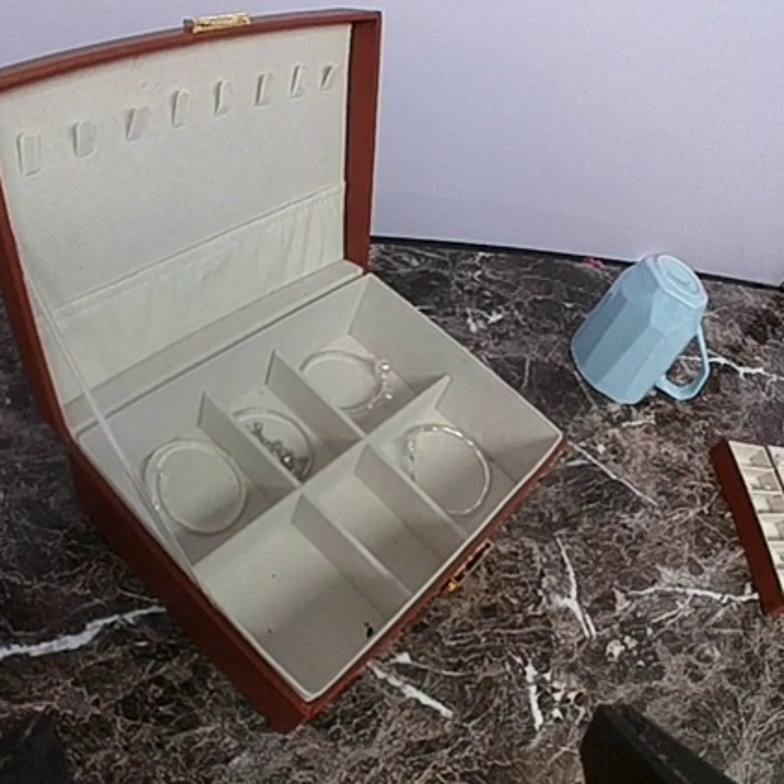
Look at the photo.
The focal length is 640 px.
Q1. Looking from the gripper camera, is the box at (282,369) or the pale blue mug the one farther from the fingertips?
A1. pale blue mug

Q2. To reach the jewelry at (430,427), which way would the box at (282,369) need to slide across the image, right or left?
A2. right

